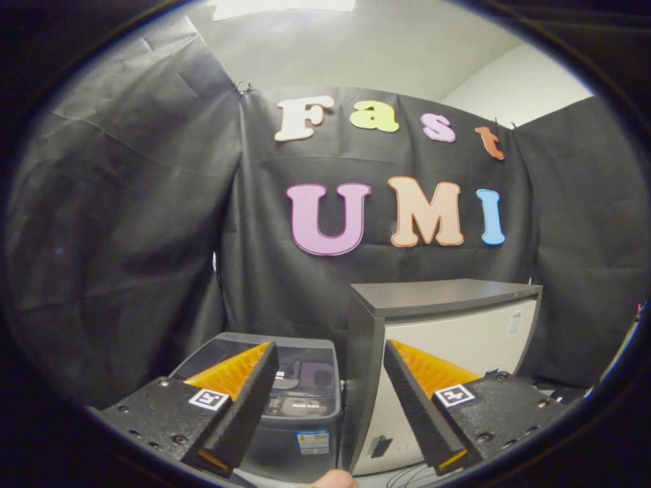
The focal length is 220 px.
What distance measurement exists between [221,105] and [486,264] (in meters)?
1.30

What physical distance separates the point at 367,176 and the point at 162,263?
0.73m

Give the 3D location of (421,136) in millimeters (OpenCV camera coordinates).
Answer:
(400, -533, 781)

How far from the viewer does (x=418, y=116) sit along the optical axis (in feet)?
2.61

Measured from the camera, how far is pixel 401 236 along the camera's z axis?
72.7 cm

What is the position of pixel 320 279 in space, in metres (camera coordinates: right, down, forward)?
(-0.017, 0.135, 0.726)

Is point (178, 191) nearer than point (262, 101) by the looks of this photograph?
Yes

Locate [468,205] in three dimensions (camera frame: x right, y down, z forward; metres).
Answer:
(0.573, -0.188, 0.754)

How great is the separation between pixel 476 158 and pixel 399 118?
1.363 feet

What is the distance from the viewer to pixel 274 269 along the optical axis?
72.7 cm

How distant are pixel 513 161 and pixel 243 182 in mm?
1350

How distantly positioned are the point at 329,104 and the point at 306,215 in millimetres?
570

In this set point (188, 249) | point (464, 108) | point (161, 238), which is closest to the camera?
point (161, 238)

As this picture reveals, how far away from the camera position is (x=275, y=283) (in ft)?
2.38

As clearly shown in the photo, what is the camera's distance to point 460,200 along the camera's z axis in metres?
0.75

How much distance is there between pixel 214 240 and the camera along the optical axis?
0.71 m

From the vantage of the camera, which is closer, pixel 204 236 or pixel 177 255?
pixel 177 255

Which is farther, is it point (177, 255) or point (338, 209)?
point (338, 209)

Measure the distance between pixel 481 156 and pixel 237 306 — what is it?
128.1 centimetres

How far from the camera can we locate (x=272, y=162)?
74.2cm

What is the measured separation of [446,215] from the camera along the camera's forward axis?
739 mm

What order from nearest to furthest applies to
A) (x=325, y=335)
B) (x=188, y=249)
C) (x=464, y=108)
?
(x=188, y=249) → (x=325, y=335) → (x=464, y=108)

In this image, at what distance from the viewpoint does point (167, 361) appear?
0.44 meters
